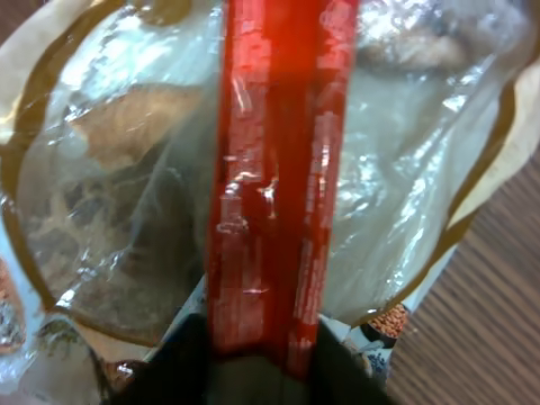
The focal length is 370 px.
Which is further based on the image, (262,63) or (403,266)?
(403,266)

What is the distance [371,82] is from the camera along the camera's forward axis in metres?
0.10

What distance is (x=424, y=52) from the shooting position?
101mm

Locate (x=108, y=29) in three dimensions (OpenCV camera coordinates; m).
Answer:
(-0.051, -0.054, 0.112)

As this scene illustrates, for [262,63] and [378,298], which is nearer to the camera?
[262,63]

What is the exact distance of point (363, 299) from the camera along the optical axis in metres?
0.10

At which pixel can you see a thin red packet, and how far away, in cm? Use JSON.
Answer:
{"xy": [278, 169], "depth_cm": 8.0}

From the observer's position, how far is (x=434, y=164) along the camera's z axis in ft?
0.34

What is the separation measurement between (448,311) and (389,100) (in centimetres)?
6.9

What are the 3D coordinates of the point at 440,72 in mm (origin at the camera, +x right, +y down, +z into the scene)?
(48, -36, 103)

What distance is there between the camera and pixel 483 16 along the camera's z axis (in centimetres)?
9.6

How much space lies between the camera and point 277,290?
0.08 m

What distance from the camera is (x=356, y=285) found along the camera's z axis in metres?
0.10

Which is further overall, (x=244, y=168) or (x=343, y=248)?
(x=343, y=248)

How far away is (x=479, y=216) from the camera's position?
0.12 meters

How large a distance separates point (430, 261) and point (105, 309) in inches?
3.56

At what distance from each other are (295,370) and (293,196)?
0.124ft

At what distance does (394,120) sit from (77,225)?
0.311 ft
